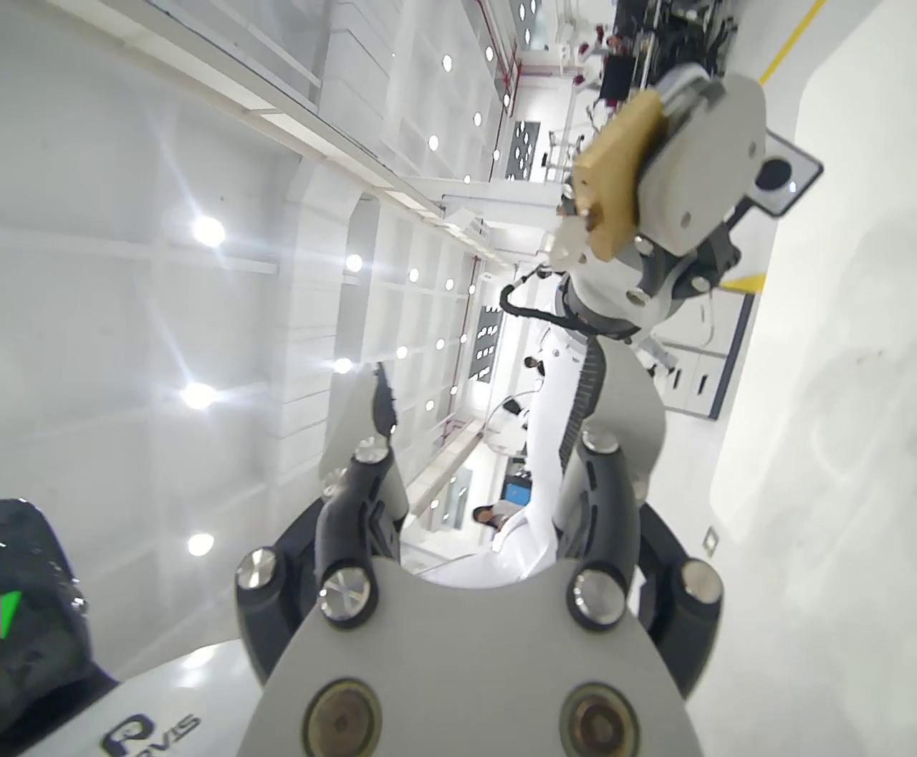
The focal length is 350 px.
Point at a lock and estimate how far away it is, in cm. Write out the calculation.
Pixel: (618, 178)
Edges: (573, 161), (636, 177)
Size in the image = √((636 - 573)² + (177 - 161)²) = 65 px
True size ≈ 2.7 cm
Depth = focal length × true size / size in the image = 350 × 2.7 / 65 = 14.5 cm
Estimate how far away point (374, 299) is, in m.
5.337
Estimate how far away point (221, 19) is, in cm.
268.1
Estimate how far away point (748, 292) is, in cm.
184.5
